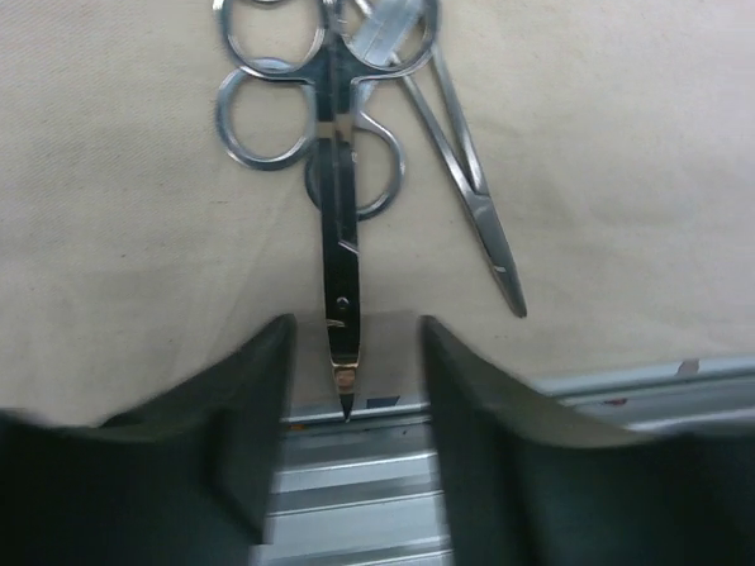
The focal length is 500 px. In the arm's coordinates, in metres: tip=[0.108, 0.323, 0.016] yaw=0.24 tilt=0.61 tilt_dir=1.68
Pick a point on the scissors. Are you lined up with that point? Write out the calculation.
Scissors: at (331, 69)
Going straight down, the gripper lands at: (355, 330)
Error right in the image ≈ -0.007 m
Error up in the image ≈ 0.073 m
Image right, in the arm's axes = (cos(yaw), sin(yaw)) = (cos(0.24), sin(0.24)) = (0.971, 0.238)
Image up, in the arm's axes = (-sin(yaw), cos(yaw)) = (-0.238, 0.971)
Move = error right · image right + error up · image up = -0.007 · (0.971, 0.238) + 0.073 · (-0.238, 0.971) = (-0.024, 0.069) m
Target = tip + move = (0.108, 0.323) + (-0.024, 0.069) = (0.084, 0.392) m
Length of the move = √((-0.024)² + 0.069²) = 0.073 m
Lined up (within 0.02 m)? 0.073 ≥ 0.02, so no
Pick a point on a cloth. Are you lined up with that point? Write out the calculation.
Cloth: at (117, 255)
Going straight down, the gripper lands at: (355, 330)
Error right in the image ≈ -0.065 m
Error up in the image ≈ 0.025 m
Image right, in the arm's axes = (cos(yaw), sin(yaw)) = (cos(0.24), sin(0.24)) = (0.971, 0.238)
Image up, in the arm's axes = (-sin(yaw), cos(yaw)) = (-0.238, 0.971)
Move = error right · image right + error up · image up = -0.065 · (0.971, 0.238) + 0.025 · (-0.238, 0.971) = (-0.069, 0.009) m
Target = tip + move = (0.108, 0.323) + (-0.069, 0.009) = (0.039, 0.332) m
Length of the move = √((-0.069)² + 0.009²) = 0.070 m
Lined up (within 0.02 m)? 0.070 ≥ 0.02, so no
